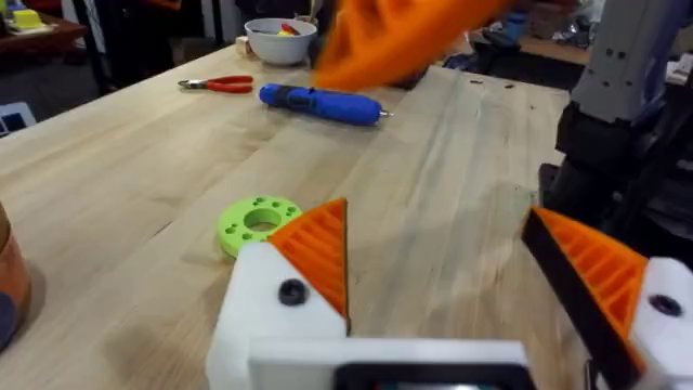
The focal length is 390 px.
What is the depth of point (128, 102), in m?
0.654
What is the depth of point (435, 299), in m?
0.363
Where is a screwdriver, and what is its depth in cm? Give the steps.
Pixel: (342, 107)
Edge pixels: (259, 93), (390, 115)
Size in pixels = √((390 − 259)² + (115 − 93)²) = 133 px
True size ≈ 22.6 cm
Distance = focal length × true size ÷ size in pixels = 390 × 22.6 ÷ 133 = 66.3 cm
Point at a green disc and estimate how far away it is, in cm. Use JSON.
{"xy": [256, 217], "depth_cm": 41.8}
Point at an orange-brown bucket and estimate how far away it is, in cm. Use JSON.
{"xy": [15, 290], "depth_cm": 29.2}
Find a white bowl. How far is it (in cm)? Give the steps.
Pixel: (279, 49)
Edge pixels: (249, 41), (310, 41)
Size in pixels = 310 − 249 = 61 px
True size ≈ 12.4 cm
Distance = focal length × true size ÷ size in pixels = 390 × 12.4 ÷ 61 = 79.3 cm
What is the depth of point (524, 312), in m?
0.360
